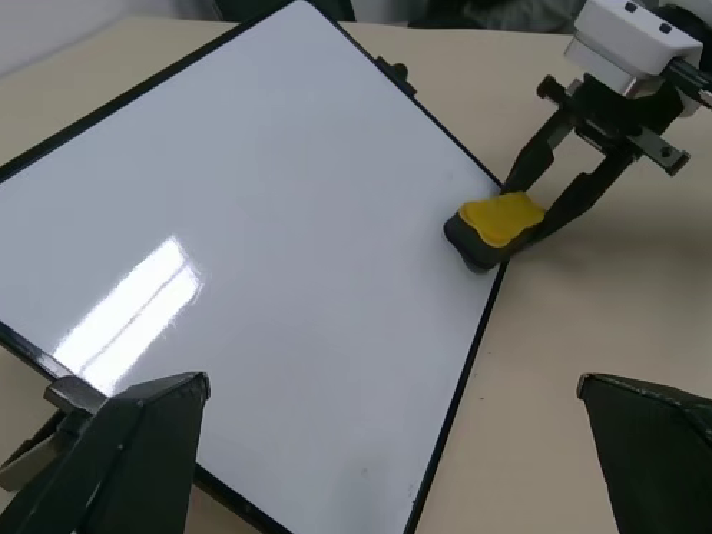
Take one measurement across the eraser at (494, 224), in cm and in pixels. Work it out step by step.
Actual size: about 3.6 cm
Edges: (472, 202), (517, 248)
Apparent size = sqrt((517 - 472)^2 + (248 - 202)^2) = 64 px
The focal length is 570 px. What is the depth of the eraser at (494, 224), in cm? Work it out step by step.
Distance = focal length * actual size / apparent size = 570 * 3.6 / 64 = 32.1 cm
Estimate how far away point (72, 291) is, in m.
0.185
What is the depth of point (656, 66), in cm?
25.2
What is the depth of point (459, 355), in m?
0.278
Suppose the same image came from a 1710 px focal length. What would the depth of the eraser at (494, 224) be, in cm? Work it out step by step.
Distance = focal length * actual size / apparent size = 1710 * 3.6 / 64 = 96.2 cm
